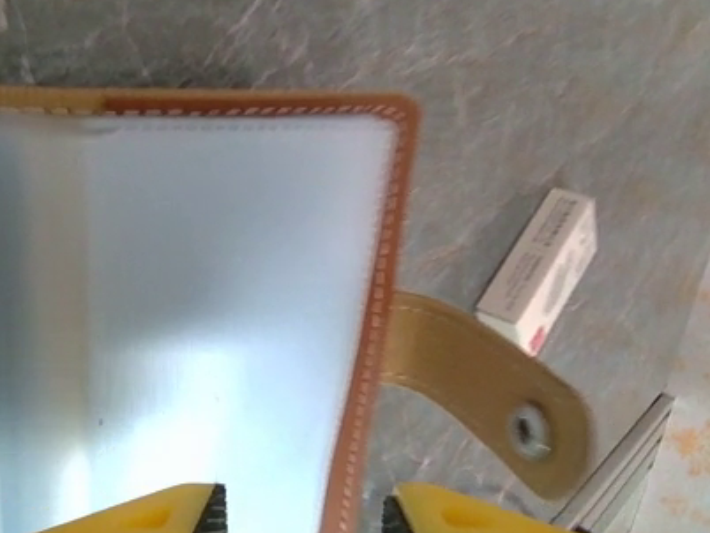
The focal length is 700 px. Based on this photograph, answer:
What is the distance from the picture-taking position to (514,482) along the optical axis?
342mm

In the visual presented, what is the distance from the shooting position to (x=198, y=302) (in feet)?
0.336

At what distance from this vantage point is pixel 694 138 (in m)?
0.397

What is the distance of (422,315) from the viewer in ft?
0.467

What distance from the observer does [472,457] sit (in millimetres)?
281

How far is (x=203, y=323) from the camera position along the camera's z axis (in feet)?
0.342

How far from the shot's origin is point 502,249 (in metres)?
0.236

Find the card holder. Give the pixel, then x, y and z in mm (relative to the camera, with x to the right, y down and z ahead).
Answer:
(216, 346), at (-22, 13, 108)

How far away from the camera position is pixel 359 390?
0.453 ft

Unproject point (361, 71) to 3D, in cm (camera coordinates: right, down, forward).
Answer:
(0.1, -4.1, 14.5)

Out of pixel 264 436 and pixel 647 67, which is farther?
pixel 647 67

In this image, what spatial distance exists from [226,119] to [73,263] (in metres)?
0.029

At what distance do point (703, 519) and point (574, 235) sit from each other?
0.545 meters

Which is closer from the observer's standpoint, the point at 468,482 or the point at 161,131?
the point at 161,131

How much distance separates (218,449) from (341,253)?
3.9 cm

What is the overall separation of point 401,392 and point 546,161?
0.308 feet

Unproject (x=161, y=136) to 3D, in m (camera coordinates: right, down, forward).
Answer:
(-0.025, -0.017, 0.089)

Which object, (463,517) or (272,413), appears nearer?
(463,517)
